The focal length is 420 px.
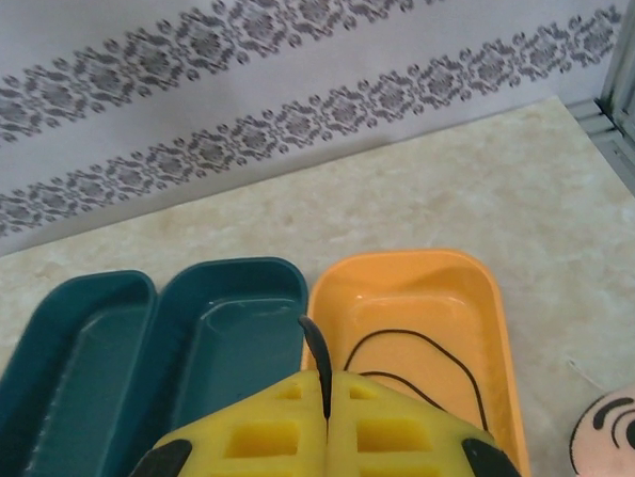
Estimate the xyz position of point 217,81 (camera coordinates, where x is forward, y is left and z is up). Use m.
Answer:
(0.468, 0.112, 0.176)

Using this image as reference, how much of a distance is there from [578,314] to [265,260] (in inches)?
11.68

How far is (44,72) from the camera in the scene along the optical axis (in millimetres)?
438

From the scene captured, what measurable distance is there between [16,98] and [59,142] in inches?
2.53

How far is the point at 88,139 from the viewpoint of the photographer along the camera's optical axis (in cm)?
50.9

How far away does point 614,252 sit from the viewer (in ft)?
1.30

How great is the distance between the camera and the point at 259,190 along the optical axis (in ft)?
1.90

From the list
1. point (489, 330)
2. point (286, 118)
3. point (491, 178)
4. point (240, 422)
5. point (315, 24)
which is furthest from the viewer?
point (286, 118)

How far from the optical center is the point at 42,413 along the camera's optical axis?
0.46 metres

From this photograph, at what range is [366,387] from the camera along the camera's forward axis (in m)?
0.08

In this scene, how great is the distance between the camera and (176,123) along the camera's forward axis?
1.659 ft

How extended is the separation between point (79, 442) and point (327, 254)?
32.8cm

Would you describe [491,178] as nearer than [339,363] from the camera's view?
No

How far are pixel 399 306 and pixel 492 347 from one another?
0.10m

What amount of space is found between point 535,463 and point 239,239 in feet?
1.27

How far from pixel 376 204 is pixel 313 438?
0.46 metres

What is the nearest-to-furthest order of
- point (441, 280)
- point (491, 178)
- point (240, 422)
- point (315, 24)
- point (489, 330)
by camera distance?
point (240, 422) < point (489, 330) < point (441, 280) < point (315, 24) < point (491, 178)

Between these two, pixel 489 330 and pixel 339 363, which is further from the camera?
pixel 339 363

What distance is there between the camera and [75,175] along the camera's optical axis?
1.805 ft

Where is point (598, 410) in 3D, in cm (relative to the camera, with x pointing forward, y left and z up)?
(27.6, -18.7, -11.5)

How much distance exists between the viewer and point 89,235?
62.6 cm

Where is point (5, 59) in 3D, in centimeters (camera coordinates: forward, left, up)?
(42.3, 31.7, 18.2)

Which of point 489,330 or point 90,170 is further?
point 90,170
